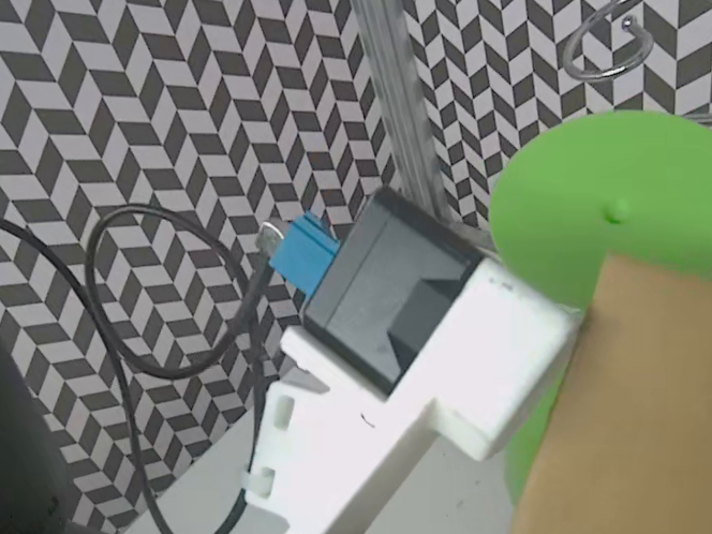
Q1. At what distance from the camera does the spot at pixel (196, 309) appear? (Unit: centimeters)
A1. 66.1cm.

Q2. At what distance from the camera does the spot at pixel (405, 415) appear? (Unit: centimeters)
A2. 13.7cm.

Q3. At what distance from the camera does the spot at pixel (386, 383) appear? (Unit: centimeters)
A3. 14.5cm.

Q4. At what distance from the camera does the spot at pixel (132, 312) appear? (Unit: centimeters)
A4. 61.2cm.

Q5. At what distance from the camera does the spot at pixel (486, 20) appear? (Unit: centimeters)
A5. 65.9cm.

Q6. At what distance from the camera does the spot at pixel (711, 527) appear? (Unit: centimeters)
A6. 12.7cm.

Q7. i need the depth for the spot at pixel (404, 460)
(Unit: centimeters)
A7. 14.6cm.

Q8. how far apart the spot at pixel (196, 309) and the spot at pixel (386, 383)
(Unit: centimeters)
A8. 53.9cm.

